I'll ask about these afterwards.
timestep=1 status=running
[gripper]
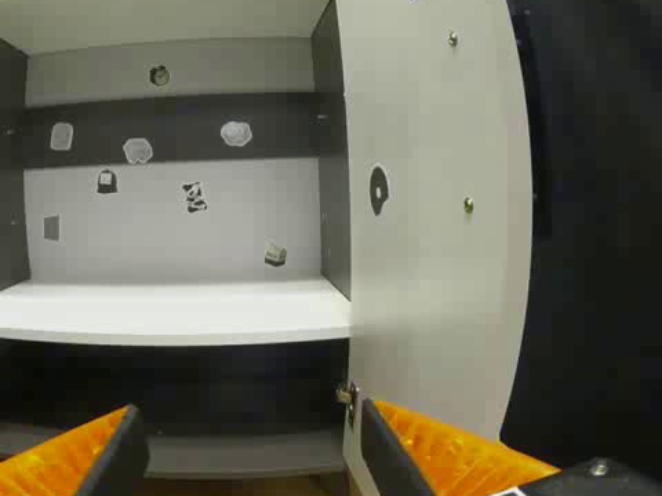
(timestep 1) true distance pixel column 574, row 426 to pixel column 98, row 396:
107.5 cm
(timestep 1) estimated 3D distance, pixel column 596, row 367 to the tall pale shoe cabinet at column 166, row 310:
97.0 cm
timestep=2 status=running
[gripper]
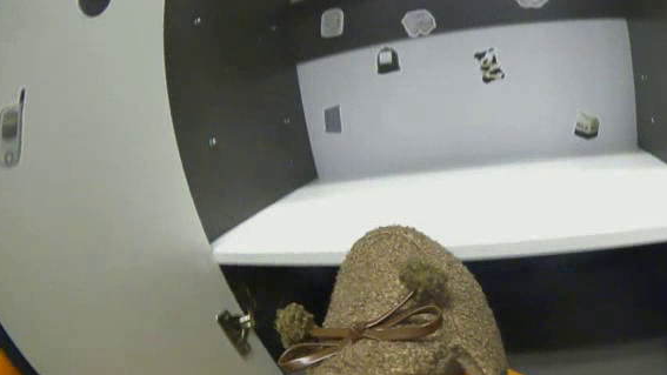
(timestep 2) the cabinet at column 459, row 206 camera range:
35.9 cm
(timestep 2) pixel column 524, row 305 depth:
43.7 cm
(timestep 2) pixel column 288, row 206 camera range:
50.4 cm
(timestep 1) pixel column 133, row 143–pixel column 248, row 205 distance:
22.8 cm
